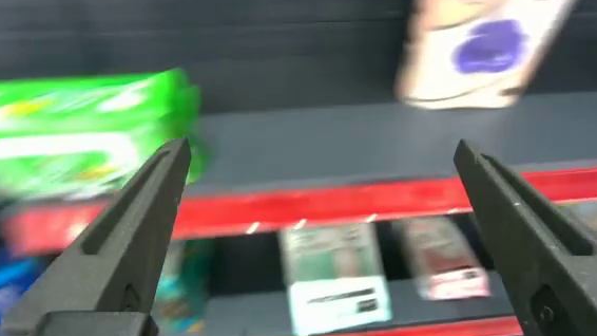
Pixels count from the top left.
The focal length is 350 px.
Query: i need the depth for the spot at pixel 564,79
Result: Along the camera's viewing axis, the spot at pixel 564,79 is 50.7 cm out.
Query: i need the depth for the spot at pixel 101,114
Result: Along the camera's viewing axis, the spot at pixel 101,114 is 29.0 cm out.
Query: i need the depth for the spot at pixel 295,108
Result: Along the camera's viewing axis, the spot at pixel 295,108 is 48.3 cm out.
Query: i need the depth for the spot at pixel 536,96
Result: Along the camera's viewing axis, the spot at pixel 536,96 is 47.6 cm out.
